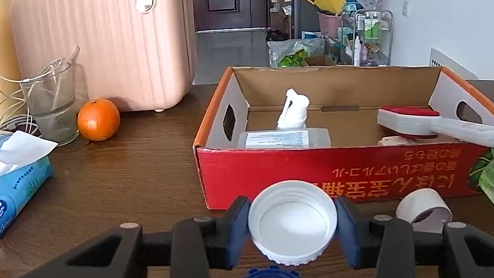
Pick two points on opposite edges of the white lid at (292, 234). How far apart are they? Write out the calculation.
Real span ≈ 3.6 cm
Endpoints: (292, 180), (292, 265)
Span in the image = 265 - 180 = 85 px
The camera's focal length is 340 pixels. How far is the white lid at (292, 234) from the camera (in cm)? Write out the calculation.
Distance from the camera = focal length × real span / span in the image = 340 × 3.6 / 85 = 14.4 cm
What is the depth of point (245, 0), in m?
4.51
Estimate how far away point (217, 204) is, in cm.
30.8
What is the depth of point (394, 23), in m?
2.00
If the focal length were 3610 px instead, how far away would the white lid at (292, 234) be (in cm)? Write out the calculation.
Distance from the camera = focal length × real span / span in the image = 3610 × 3.6 / 85 = 152.9 cm
